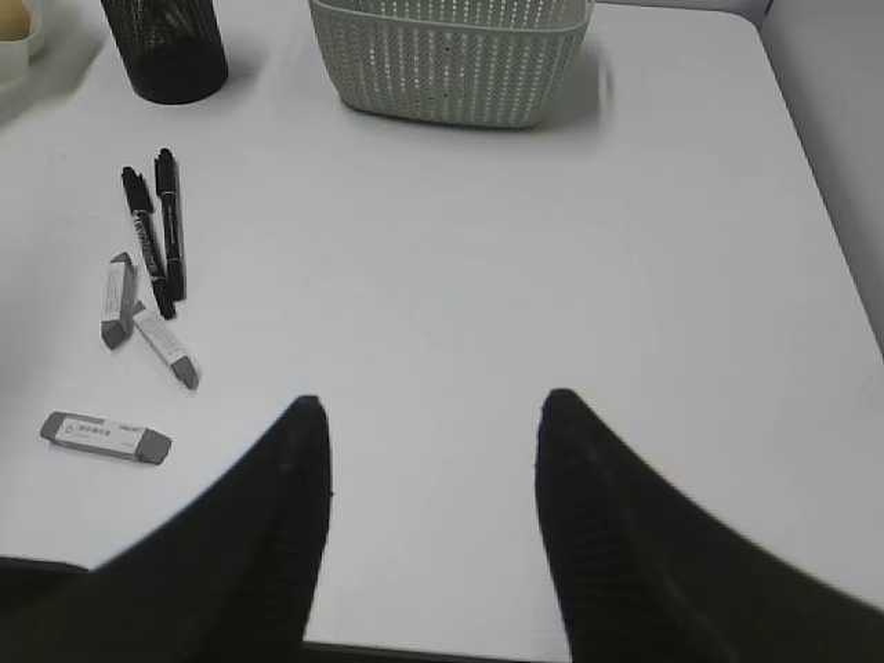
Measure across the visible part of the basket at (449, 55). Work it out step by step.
True span ~ 18.4 cm
Edges: (323, 64), (578, 64)
Span in the image = 578 - 323 = 255 px
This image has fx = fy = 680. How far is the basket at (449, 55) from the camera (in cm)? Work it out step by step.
Depth = focal length * true span / span in the image = 680 * 18.4 / 255 = 49.1 cm
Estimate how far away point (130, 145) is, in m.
0.495
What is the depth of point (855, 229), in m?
0.474
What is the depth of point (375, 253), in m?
0.441
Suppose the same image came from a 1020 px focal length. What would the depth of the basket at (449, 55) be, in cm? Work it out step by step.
Depth = focal length * true span / span in the image = 1020 * 18.4 / 255 = 73.6 cm
